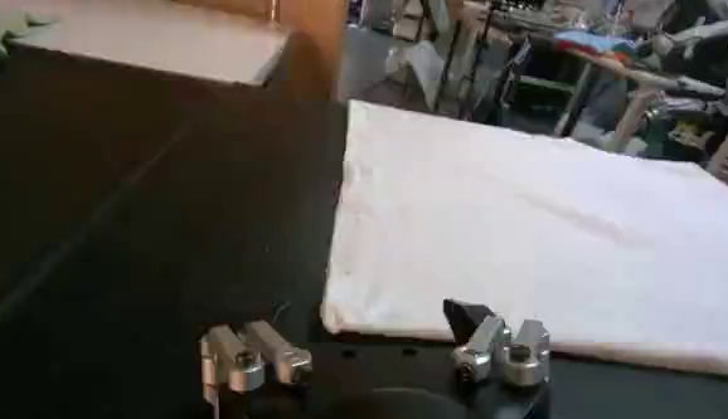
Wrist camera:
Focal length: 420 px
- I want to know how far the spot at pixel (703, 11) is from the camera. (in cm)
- It's 244 centimetres away.
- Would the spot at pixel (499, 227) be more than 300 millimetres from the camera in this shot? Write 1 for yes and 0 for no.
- 1
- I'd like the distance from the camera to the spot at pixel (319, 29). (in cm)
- I'd say 104 centimetres.
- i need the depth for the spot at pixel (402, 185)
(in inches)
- It's roughly 18 inches from the lens.
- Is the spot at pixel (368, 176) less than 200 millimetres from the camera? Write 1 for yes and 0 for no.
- 0
